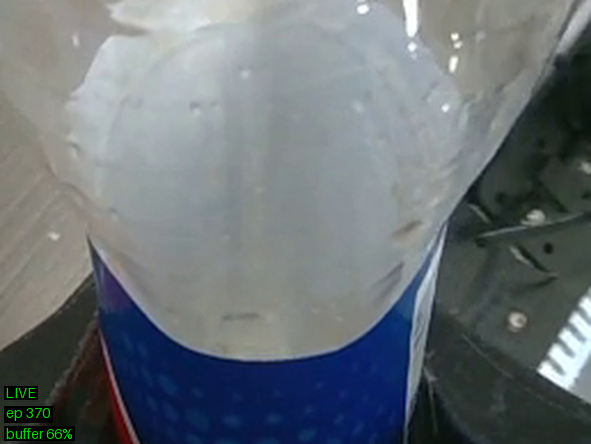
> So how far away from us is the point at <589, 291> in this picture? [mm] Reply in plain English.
The point at <589, 291> sits 502 mm from the camera.
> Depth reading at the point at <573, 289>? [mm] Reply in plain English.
The point at <573, 289> lies at roughly 495 mm from the camera.
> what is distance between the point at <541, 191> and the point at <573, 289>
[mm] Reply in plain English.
The estimated distance from the point at <573, 289> to the point at <541, 191> is 59 mm.
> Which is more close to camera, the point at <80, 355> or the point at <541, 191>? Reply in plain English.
Comparing the point at <80, 355> and the point at <541, 191>, the smaller distance from the camera belongs to the point at <80, 355>.
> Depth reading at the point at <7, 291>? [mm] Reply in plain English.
From the viewpoint of this photo, the point at <7, 291> is 378 mm away.
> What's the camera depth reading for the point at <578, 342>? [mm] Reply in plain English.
The z-distance from the camera to the point at <578, 342> is 498 mm.
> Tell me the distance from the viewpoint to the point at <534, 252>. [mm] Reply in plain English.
The distance between the lens and the point at <534, 252> is 480 mm.
